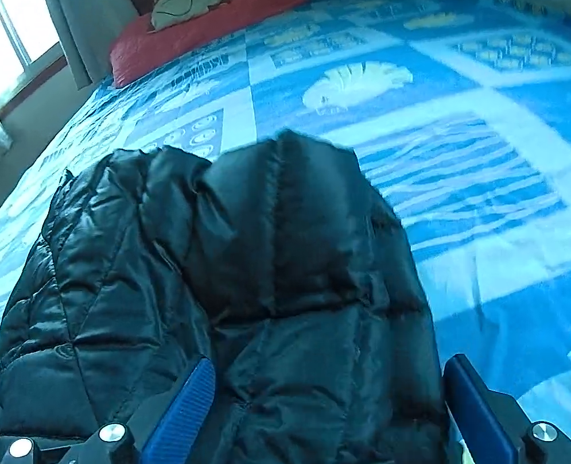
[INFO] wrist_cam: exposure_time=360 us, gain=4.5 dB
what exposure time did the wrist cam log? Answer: 360 us
Tell me how far into the scene the spot at pixel column 308, row 91 sits, measured from the camera. Measure in cm. A rough figure will do. Answer: 43 centimetres
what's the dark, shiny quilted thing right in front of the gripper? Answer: a black puffer jacket or vest
How far is the bed at pixel column 530, row 89 from where the picture was taken (cm)? A rough figure will do. Answer: 28 centimetres
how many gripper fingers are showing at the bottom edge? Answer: Two gripper fingers are showing.
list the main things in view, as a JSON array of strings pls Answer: ["black quilted garment", "blue patterned bed cover", "bed", "red pillow", "grey curtain", "window", "gripper fingers"]
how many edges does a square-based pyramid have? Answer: 8 edges
Kindly provide the distance between the bed at pixel column 530, row 89 and the red pillow at pixel column 210, row 22. Measure in cm. A rough figure will do. Answer: 123 centimetres
